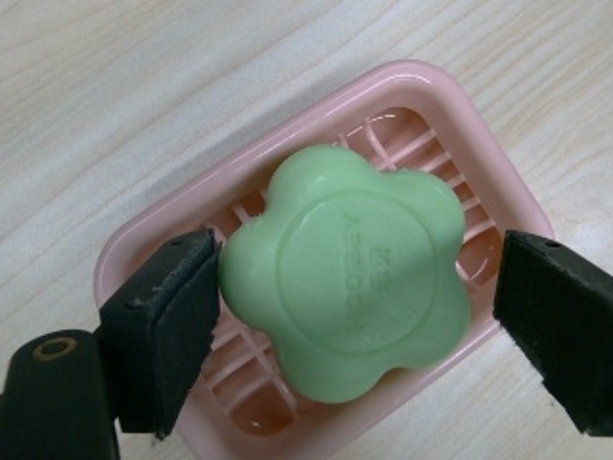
Could you check which is nearer to the camera, point (x=355, y=411) or point (x=10, y=77)? -> point (x=355, y=411)
Next: point (x=240, y=173) or point (x=495, y=307), which is closer to the camera? -> point (x=495, y=307)
depth check: the pink dish at (x=493, y=161) vs point (x=479, y=422), which is farther -> point (x=479, y=422)
How much distance separates the camera from point (x=22, y=181)? Measure in cm. -> 14.8
Using depth, how far is the pink dish at (x=493, y=161) from point (x=22, y=181)? Measure in cm. -> 15.9
What's the spatial distance between point (x=290, y=25) and point (x=355, y=411)? Measure in cm. -> 13.6
How far off is point (x=290, y=25) from whoever took this picture? Measure in cm. -> 15.8
